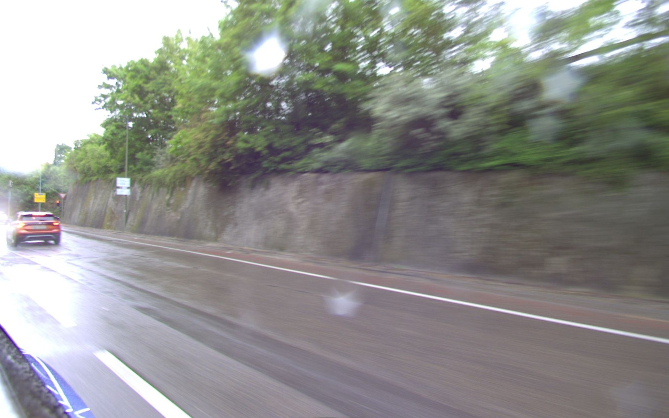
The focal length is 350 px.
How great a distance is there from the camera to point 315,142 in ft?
38.5

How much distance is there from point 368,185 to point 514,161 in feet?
11.9

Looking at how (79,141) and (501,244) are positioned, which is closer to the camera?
(501,244)

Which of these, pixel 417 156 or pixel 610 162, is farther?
pixel 417 156

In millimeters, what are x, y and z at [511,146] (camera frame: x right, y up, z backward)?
(3688, 1218, -7045)

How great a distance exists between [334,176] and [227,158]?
17.6 feet

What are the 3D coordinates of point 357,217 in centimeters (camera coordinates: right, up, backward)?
(76, -26, -935)

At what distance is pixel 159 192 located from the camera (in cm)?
2127

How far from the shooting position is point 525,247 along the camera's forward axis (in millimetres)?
6310

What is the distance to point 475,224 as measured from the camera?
7086 mm

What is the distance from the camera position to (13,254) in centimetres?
1376

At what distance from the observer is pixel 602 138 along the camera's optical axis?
6.31 m

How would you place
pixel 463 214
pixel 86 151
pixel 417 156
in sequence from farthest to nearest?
1. pixel 86 151
2. pixel 417 156
3. pixel 463 214

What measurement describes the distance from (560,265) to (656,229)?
136cm

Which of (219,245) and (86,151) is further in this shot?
(86,151)

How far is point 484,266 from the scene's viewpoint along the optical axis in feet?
22.0

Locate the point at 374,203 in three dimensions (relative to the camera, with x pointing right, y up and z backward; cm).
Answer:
(117, 11, -907)

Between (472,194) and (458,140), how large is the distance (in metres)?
1.55

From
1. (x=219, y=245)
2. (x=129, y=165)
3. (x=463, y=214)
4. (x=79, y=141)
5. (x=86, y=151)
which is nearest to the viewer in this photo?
(x=463, y=214)

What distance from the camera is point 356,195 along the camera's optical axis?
9572mm

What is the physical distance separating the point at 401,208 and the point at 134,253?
10.6 meters

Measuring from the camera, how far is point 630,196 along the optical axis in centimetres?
547

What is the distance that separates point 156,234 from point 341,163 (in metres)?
14.4
